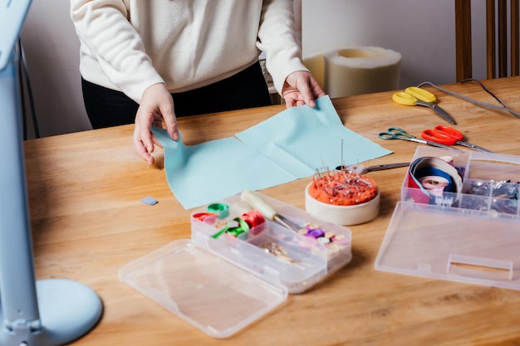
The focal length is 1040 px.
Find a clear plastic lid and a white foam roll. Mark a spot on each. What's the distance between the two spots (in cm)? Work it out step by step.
Clear plastic lid: pixel (202, 288), depth ≈ 135.1 cm
White foam roll: pixel (355, 70), depth ≈ 281.8 cm
Difference in the image plane ≈ 54.4 cm
Depth difference = 281.8 − 135.1 = 146.7 cm
Total distance = √(difference in the image plane² + depth difference²) = √(54.4² + 146.7²) = 156.5 cm
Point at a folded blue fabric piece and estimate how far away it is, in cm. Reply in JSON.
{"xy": [263, 154], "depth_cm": 170.7}
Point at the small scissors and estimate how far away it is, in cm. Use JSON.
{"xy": [408, 137], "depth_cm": 172.8}
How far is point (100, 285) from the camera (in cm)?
136.6
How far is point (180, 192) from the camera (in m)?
1.58
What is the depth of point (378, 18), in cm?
310.5
